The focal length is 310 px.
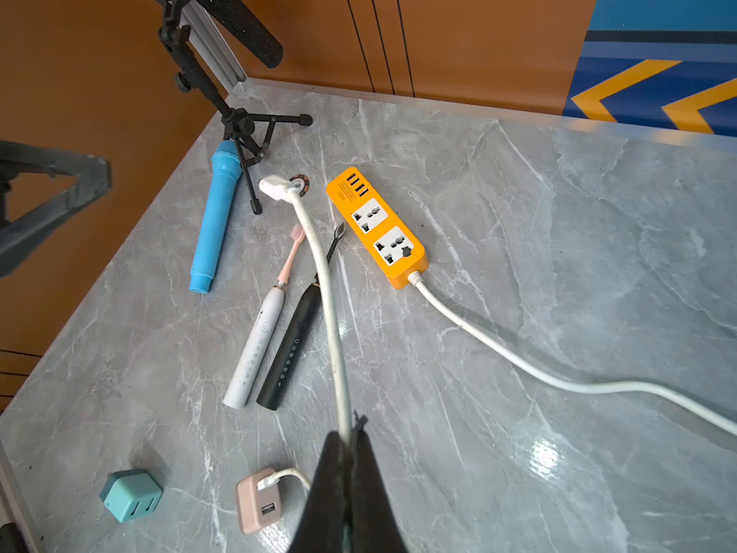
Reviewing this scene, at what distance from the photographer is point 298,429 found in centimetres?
33.3

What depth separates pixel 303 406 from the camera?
0.340m

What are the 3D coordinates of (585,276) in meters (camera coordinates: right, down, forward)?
(0.203, 0.000, 0.311)

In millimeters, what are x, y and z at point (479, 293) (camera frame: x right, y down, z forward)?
(112, 16, 332)

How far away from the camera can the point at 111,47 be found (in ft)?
1.535

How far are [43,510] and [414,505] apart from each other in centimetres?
48.5

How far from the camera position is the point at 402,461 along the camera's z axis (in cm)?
29.6

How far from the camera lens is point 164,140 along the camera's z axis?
22.75 inches

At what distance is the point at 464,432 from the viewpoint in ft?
0.955

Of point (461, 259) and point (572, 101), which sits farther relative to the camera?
point (572, 101)

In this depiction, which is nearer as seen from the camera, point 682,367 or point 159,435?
point 682,367

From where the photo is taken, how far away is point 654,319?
0.934 ft

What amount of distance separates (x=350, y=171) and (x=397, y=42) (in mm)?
181

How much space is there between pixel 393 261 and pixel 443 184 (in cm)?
12.4

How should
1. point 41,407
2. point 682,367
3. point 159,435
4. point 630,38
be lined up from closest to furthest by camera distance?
point 682,367, point 630,38, point 159,435, point 41,407

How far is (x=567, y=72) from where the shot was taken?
36.1cm

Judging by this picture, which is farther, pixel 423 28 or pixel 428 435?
pixel 423 28

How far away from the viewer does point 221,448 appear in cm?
34.8

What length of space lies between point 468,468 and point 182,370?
0.357m

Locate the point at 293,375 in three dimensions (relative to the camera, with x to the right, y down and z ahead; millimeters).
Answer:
(-88, 105, 356)

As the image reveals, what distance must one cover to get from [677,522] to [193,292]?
53.4 centimetres

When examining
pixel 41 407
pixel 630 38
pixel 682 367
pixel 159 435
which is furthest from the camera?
pixel 41 407

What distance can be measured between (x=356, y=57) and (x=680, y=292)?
470 millimetres
